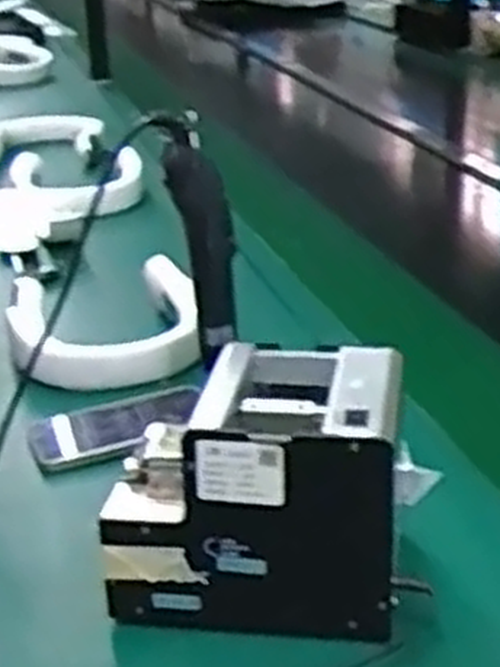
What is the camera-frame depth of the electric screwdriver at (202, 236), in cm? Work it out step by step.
Edge pixels: (180, 115), (228, 342)
Physical size parallel to the image plane ≈ 17.6 cm
Size in the image = √((228 - 180)² + (342 - 115)²) = 232 px
Focal length ≈ 1070 px
Depth = focal length · physical size / size in the image = 1070 · 17.6 / 232 = 81.2 cm
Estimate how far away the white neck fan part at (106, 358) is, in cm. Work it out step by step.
Edge pixels: (9, 340), (198, 309)
Physical size parallel to the image plane ≈ 19.0 cm
Size in the image = √((198 - 9)² + (340 - 309)²) = 192 px
Depth = focal length · physical size / size in the image = 1070 · 19.0 / 192 = 105.9 cm
